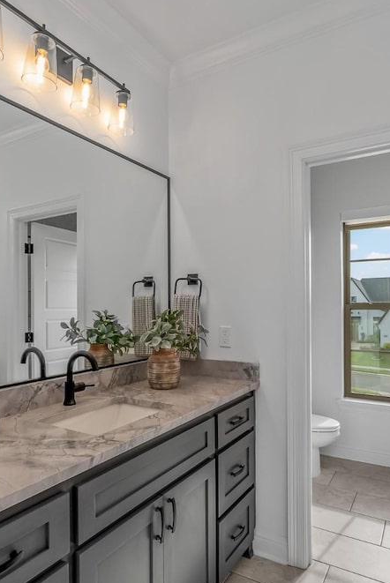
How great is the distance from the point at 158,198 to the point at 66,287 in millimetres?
848

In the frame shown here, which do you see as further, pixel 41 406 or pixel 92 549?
pixel 41 406

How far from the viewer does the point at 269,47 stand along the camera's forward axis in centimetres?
225

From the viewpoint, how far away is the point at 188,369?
2.44 meters

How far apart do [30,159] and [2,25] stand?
18.8 inches

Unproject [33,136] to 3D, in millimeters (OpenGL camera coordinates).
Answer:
(-674, 643, -1757)

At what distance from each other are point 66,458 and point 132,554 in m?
0.43

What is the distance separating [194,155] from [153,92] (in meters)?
0.43

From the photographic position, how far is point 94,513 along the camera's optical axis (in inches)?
45.5

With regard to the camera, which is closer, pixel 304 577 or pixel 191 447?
pixel 191 447

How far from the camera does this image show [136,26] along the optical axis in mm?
2214

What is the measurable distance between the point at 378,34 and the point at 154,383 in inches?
76.8

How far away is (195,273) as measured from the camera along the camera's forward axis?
2.44m

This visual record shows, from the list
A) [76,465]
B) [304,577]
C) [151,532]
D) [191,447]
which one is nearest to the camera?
[76,465]

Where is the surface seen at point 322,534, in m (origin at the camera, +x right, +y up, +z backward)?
(0.73, -1.40, -2.36)

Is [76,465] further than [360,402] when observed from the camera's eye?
No

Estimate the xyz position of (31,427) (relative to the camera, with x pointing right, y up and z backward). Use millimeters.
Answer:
(-576, -479, -1451)

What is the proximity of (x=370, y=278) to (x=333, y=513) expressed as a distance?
189cm

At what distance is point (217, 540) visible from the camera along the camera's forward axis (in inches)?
71.5

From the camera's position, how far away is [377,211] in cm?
339

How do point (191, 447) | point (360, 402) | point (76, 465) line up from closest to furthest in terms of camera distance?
point (76, 465) < point (191, 447) < point (360, 402)

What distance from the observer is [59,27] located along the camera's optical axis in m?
1.84

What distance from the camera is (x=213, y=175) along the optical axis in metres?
2.41
